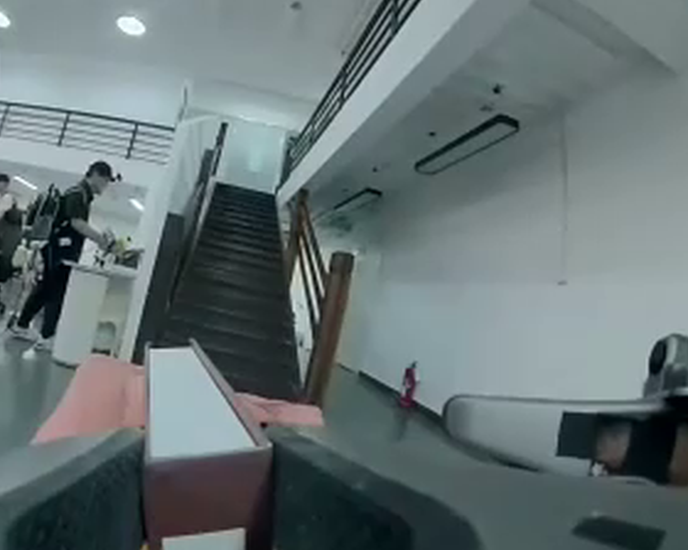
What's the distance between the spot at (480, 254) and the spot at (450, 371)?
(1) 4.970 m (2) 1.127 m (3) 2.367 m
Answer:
(2)
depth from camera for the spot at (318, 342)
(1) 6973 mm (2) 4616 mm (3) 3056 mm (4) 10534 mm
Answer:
(3)
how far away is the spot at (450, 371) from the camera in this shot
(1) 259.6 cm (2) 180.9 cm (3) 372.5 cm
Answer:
(3)
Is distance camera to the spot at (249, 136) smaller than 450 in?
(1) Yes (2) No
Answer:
(1)
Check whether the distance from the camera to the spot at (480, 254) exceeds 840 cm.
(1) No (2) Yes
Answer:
(1)
